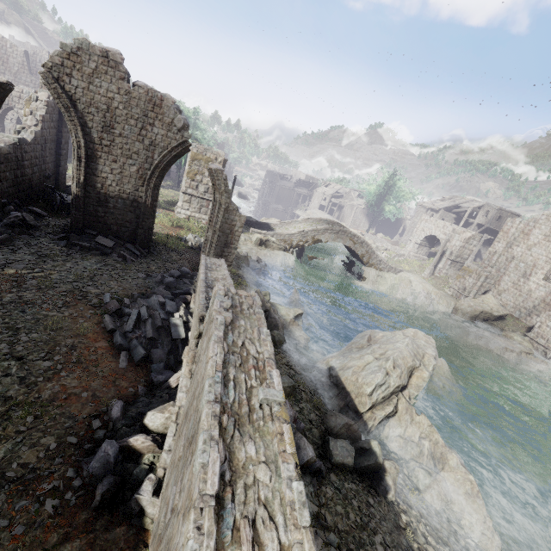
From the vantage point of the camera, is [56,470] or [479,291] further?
[479,291]

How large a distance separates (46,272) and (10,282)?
3.76 feet

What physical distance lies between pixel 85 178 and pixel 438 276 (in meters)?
35.9

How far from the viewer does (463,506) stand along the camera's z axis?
7.79 metres

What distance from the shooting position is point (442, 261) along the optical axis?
3444cm

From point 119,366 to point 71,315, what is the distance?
2.42 meters

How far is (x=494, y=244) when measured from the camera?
29.4 metres

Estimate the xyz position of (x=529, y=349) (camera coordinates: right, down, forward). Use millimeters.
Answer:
(19197, 5639, 20859)

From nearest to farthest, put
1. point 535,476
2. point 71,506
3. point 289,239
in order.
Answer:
point 71,506, point 535,476, point 289,239

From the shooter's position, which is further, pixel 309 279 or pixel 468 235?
pixel 468 235

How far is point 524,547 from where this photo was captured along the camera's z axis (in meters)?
8.36

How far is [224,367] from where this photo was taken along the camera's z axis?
3160 millimetres

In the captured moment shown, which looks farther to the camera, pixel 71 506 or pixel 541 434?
pixel 541 434

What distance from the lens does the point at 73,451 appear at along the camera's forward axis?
443 cm

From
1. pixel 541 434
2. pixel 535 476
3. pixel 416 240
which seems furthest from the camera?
pixel 416 240

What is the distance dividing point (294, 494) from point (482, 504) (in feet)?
30.0

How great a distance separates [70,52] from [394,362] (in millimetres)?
16255

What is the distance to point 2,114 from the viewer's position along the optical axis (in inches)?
1031

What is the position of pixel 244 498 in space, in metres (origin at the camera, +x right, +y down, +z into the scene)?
(-0.23, 1.67, 2.06)

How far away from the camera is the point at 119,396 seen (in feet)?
18.9

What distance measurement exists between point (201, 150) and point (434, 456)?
2303 cm

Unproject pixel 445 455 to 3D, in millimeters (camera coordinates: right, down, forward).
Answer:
(5294, 5616, 8578)

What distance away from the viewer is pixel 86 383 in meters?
5.74
